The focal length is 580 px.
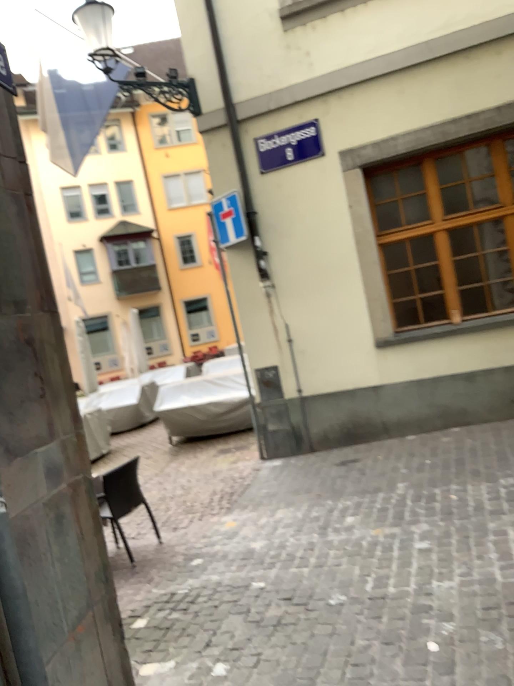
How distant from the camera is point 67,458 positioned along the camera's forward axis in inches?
94.3

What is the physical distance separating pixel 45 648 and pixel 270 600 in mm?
1644

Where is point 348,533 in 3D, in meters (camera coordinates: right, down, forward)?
(0.65, 1.38, 4.14)

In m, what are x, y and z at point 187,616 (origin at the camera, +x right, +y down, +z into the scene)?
(-0.42, 1.64, 3.45)

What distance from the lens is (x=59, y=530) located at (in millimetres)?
2260

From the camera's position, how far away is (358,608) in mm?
3049

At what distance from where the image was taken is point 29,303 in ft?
7.72

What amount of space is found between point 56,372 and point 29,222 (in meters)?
0.64

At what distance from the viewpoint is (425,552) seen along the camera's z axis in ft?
11.6

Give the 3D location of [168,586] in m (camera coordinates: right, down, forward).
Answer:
(-0.62, 1.70, 3.99)

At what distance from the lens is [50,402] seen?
237 cm

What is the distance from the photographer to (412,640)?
2658mm

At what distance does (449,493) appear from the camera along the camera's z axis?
14.6 feet

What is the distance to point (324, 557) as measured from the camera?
382cm
